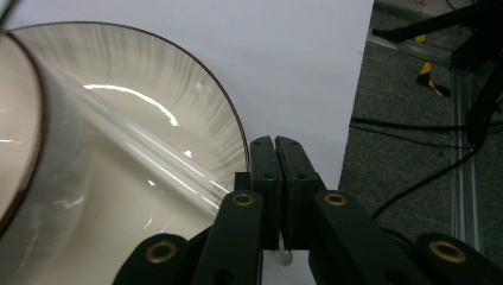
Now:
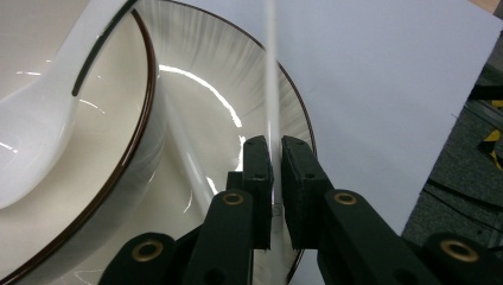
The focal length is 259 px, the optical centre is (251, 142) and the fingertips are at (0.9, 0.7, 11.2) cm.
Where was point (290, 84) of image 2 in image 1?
[200, 66]
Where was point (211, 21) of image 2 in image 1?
[111, 31]
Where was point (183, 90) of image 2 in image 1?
[107, 102]
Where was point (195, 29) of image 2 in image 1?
[98, 42]
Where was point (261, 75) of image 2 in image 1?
[174, 66]
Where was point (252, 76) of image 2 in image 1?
[166, 70]
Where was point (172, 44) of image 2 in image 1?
[82, 63]
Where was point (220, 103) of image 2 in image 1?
[146, 103]
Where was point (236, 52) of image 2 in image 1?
[145, 53]
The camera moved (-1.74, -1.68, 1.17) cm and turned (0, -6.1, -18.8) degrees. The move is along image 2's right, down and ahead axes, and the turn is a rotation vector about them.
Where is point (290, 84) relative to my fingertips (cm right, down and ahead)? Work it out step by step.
Same point in image 1: (200, 66)
Lens distortion: small
Corrected for the turn = (200, 66) rotated by (0, 6.1, 18.8) degrees = (254, 59)
Disparity in x = 254 - 290 = -36 px
Pixels from centre = 254 - 251 = 3 px
Depth = (focal length × move right - pixels from centre × move ahead) / disparity = (259 × (-1.74) - 3 × 1.17) / (-36) = (-450.66 - 3.51) / (-36) = -454.17 / (-36) = 12.6 cm
Right of the camera = (x - centre x) × depth / focal length = (290 - 251) × 12.6 / 259 = 1.9 cm
Down from the camera = (y - centre y) × depth / focal length = (84 - 142) × 12.6 / 259 = -2.8 cm
From the fingertips = (right, down, depth) - fingertips = (1.9, -2.8, 12.6) - (0.9, 0.7, 11.2) = (1.0, -3.5, 1.4) cm
Would closing now pinch that exact spot? no
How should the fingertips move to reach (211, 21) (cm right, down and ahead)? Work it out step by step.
Same point in image 1: (111, 31)
Lens distortion: small
Corrected for the turn = (111, 31) rotated by (0, 6.1, 18.8) degrees = (185, 2)
Disparity in x = 185 - 211 = -26 px
Pixels from centre = 185 - 251 = -66 px
Depth = (focal length × move right - pixels from centre × move ahead) / disparity = (259 × (-1.74) - (-66) × 1.17) / (-26) = (-450.66 - (-77.22)) / (-26) = -373.44 / (-26) = 14.4 cm
Right of the camera = (x - centre x) × depth / focal length = (211 - 251) × 14.4 / 259 = -2.2 cm
Down from the camera = (y - centre y) × depth / focal length = (21 - 142) × 14.4 / 259 = -6.7 cm
From the fingertips = (right, down, depth) - fingertips = (-2.2, -6.7, 14.4) - (0.9, 0.7, 11.2) = (-3.1, -7.4, 3.2) cm
Would closing now pinch that exact spot? no
